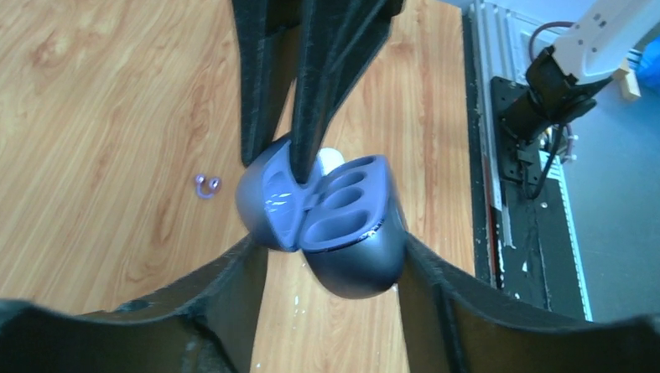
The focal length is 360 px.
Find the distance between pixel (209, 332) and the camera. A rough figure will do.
about 0.08 m
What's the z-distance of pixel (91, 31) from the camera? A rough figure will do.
about 0.46 m
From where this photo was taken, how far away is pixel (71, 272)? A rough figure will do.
about 0.33 m
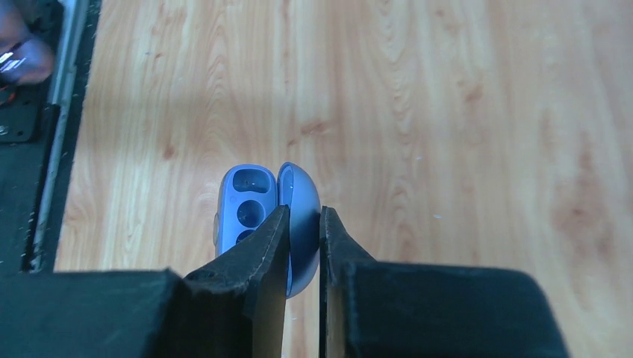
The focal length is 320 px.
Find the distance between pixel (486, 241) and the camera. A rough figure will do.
about 0.32 m
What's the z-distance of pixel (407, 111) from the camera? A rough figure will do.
about 0.36 m
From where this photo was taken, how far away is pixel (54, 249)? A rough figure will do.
about 0.35 m
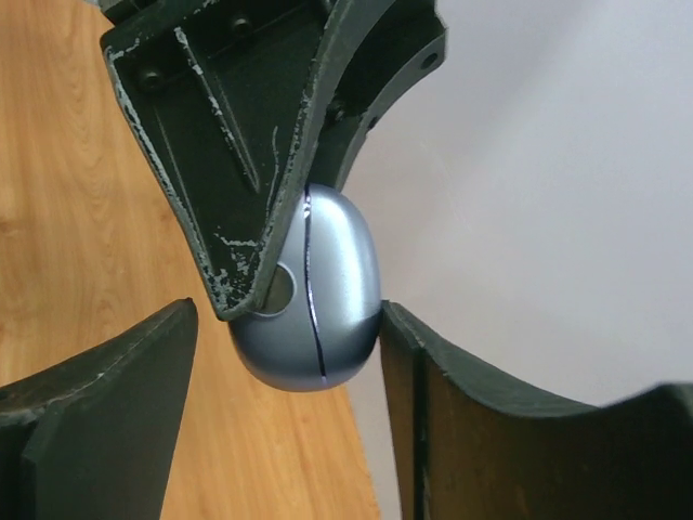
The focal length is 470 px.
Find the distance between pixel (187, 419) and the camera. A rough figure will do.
about 0.45 m
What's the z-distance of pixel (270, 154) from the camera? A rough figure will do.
about 0.12 m
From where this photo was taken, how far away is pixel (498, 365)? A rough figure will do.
about 0.55 m
